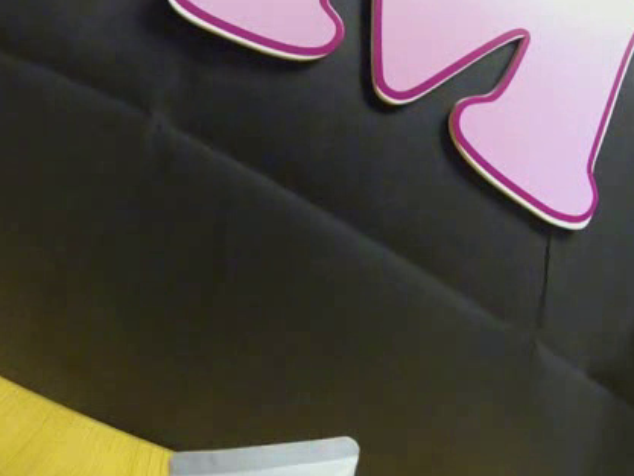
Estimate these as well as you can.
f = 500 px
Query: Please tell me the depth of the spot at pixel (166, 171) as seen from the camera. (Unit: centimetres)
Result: That's 30.5 cm.
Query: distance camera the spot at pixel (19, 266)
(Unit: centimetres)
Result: The depth is 31.2 cm.
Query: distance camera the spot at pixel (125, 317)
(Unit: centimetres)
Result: 33.0 cm.
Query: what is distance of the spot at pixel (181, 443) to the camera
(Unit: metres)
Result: Roughly 0.363 m from the viewpoint.
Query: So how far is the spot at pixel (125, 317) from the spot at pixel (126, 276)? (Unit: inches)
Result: Best guess: 1.4 in.
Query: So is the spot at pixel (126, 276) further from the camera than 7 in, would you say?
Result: yes
